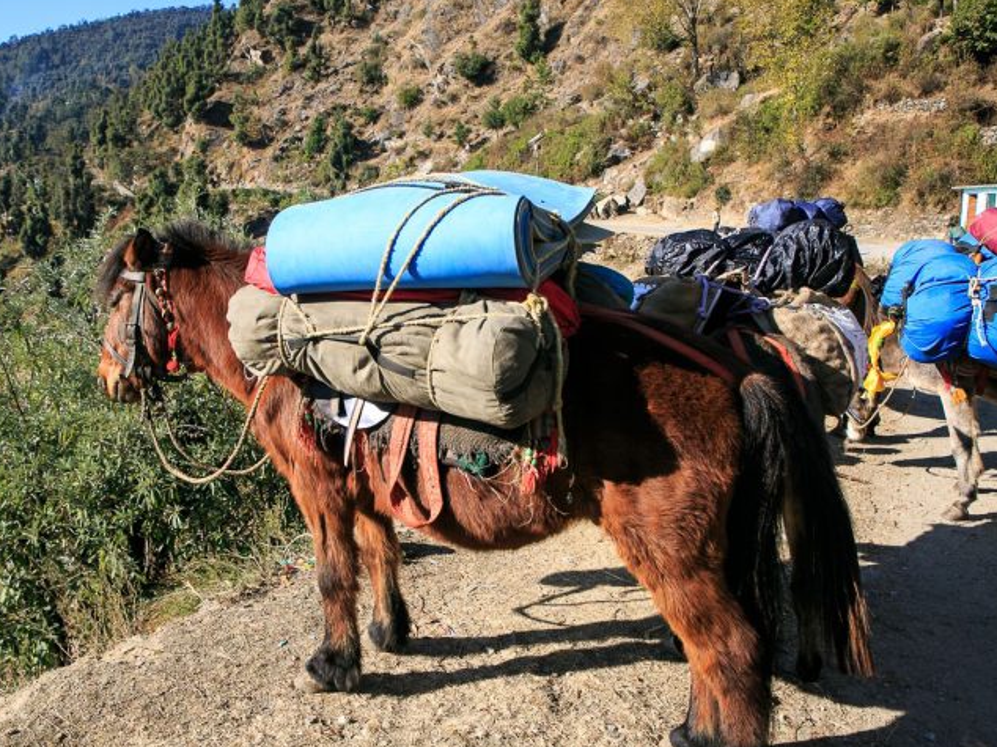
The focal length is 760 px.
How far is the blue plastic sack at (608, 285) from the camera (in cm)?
357.6
